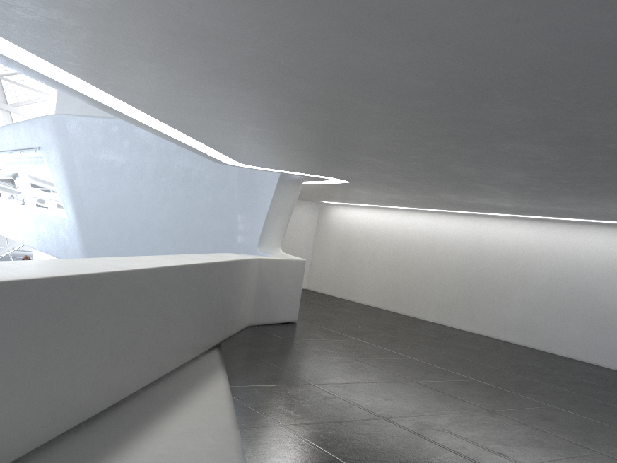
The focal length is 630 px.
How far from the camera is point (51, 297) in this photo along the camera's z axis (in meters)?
5.89

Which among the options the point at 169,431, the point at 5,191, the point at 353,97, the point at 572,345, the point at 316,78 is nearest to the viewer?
the point at 316,78

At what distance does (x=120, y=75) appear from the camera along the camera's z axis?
22.0 feet

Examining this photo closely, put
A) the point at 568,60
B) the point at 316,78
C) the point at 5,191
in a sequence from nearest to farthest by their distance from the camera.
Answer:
the point at 568,60
the point at 316,78
the point at 5,191

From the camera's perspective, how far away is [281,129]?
29.0 feet

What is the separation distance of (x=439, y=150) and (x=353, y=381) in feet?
13.9

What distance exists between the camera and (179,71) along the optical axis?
620 cm

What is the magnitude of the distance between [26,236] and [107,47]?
28.8 metres

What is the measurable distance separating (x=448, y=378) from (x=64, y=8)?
9945 mm

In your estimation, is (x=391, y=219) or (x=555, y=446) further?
(x=391, y=219)

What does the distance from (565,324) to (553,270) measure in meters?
1.61

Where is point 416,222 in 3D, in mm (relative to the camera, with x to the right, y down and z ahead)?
(3952, -334, 22972)

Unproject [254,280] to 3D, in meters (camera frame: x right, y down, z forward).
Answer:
(-1.30, 1.17, 14.96)

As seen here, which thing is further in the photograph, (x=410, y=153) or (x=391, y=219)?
(x=391, y=219)

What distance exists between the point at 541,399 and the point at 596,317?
676cm

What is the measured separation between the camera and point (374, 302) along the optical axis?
79.4 ft

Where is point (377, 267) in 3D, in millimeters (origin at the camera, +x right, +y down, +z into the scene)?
(2659, 1400, 24331)

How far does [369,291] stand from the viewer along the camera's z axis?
24.5 metres

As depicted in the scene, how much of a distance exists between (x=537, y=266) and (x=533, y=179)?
863 cm

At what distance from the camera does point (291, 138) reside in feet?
31.6

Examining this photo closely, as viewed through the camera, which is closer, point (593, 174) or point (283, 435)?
point (283, 435)

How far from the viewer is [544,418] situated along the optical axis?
33.4 ft

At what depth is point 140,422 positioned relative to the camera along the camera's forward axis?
742cm
